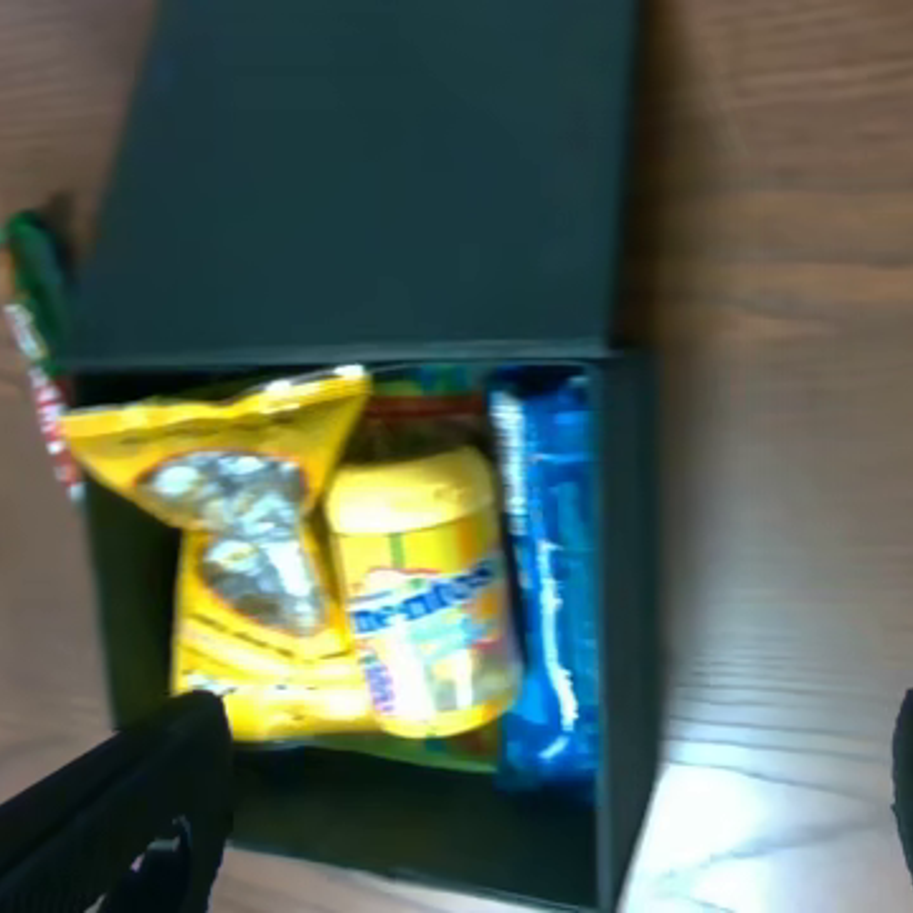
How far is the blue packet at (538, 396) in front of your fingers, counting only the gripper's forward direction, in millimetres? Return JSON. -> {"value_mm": 187}
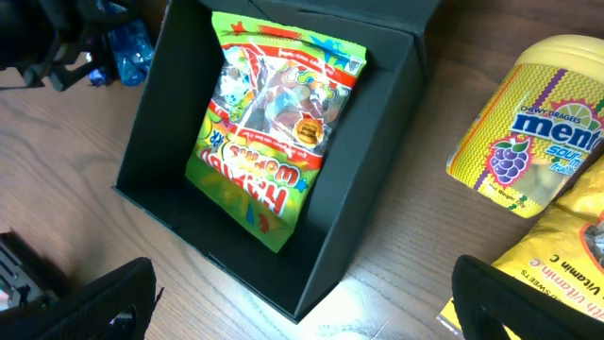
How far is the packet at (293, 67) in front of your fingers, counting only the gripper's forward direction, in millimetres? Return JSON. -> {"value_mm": 176}
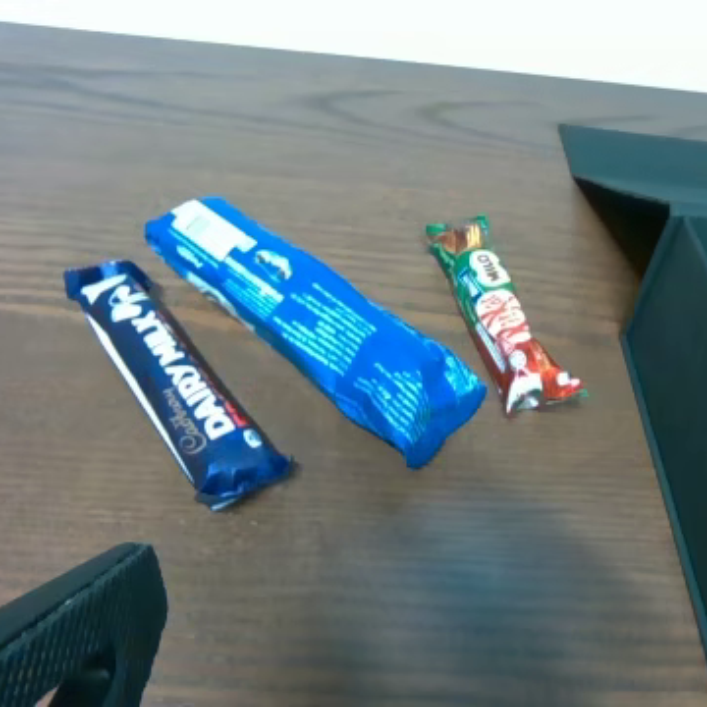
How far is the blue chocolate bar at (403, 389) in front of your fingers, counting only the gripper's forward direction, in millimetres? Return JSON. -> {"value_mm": 152}
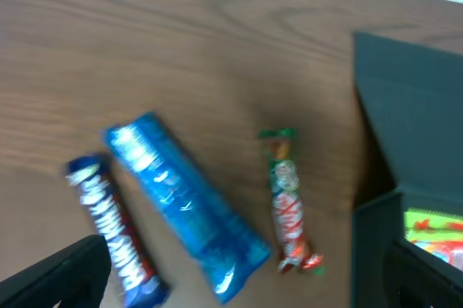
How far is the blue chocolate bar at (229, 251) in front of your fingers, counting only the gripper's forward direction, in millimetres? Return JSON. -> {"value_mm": 104}
